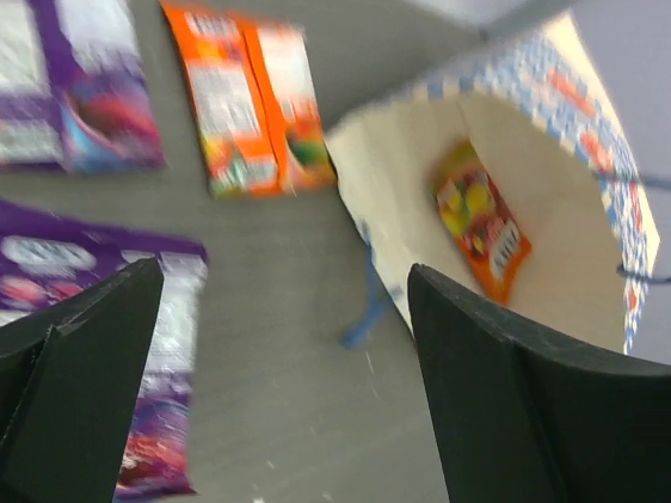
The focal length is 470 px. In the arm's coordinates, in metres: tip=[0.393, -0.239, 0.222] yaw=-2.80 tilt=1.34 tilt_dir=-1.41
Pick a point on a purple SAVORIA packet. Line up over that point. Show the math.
Purple SAVORIA packet: pixel (43, 257)
Going straight down, the gripper lands at: (99, 340)
Offset right in the image: about -0.043 m
Offset up in the image: about 0.041 m
Image right, in the arm's axes = (cos(yaw), sin(yaw)) = (cos(-2.80), sin(-2.80)) = (-0.942, -0.335)
Image up, in the arm's axes = (-sin(yaw), cos(yaw)) = (0.335, -0.942)
Move = offset right * image right + offset up * image up = -0.043 * (-0.942, -0.335) + 0.041 * (0.335, -0.942) = (0.054, -0.024) m
Goal = tip + move = (0.393, -0.239) + (0.054, -0.024) = (0.447, -0.263) m
Length of the move = sqrt(0.054^2 + (-0.024)^2) = 0.059 m
Already lined up (within 0.02 m)? 0.059 >= 0.02, so no
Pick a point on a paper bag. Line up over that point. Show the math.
Paper bag: pixel (529, 102)
Going straight down, the gripper lands at: (99, 340)
Offset right in the image: about 0.227 m
Offset up in the image: about 0.171 m
Image right, in the arm's axes = (cos(yaw), sin(yaw)) = (cos(-2.80), sin(-2.80)) = (-0.942, -0.335)
Image up, in the arm's axes = (-sin(yaw), cos(yaw)) = (0.335, -0.942)
Move = offset right * image right + offset up * image up = 0.227 * (-0.942, -0.335) + 0.171 * (0.335, -0.942) = (-0.157, -0.237) m
Goal = tip + move = (0.393, -0.239) + (-0.157, -0.237) = (0.236, -0.476) m
Length of the move = sqrt((-0.157)^2 + (-0.237)^2) = 0.284 m
Already lined up (within 0.02 m)? 0.284 >= 0.02, so no
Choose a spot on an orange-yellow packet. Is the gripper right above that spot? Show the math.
Orange-yellow packet: pixel (475, 215)
Going straight down, the gripper lands at: (99, 340)
Offset right in the image: about 0.292 m
Offset up in the image: about 0.129 m
Image right, in the arm's axes = (cos(yaw), sin(yaw)) = (cos(-2.80), sin(-2.80)) = (-0.942, -0.335)
Image up, in the arm's axes = (-sin(yaw), cos(yaw)) = (0.335, -0.942)
Move = offset right * image right + offset up * image up = 0.292 * (-0.942, -0.335) + 0.129 * (0.335, -0.942) = (-0.232, -0.219) m
Goal = tip + move = (0.393, -0.239) + (-0.232, -0.219) = (0.161, -0.458) m
Length of the move = sqrt((-0.232)^2 + (-0.219)^2) = 0.319 m
Lined up (within 0.02 m)? 0.319 >= 0.02, so no
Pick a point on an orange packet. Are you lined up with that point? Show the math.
Orange packet: pixel (229, 109)
Going straight down, the gripper lands at: (99, 340)
Offset right in the image: about 0.063 m
Offset up in the image: about 0.181 m
Image right, in the arm's axes = (cos(yaw), sin(yaw)) = (cos(-2.80), sin(-2.80)) = (-0.942, -0.335)
Image up, in the arm's axes = (-sin(yaw), cos(yaw)) = (0.335, -0.942)
Move = offset right * image right + offset up * image up = 0.063 * (-0.942, -0.335) + 0.181 * (0.335, -0.942) = (0.001, -0.192) m
Goal = tip + move = (0.393, -0.239) + (0.001, -0.192) = (0.394, -0.431) m
Length of the move = sqrt(0.001^2 + (-0.192)^2) = 0.192 m
Lined up (within 0.02 m)? 0.192 >= 0.02, so no
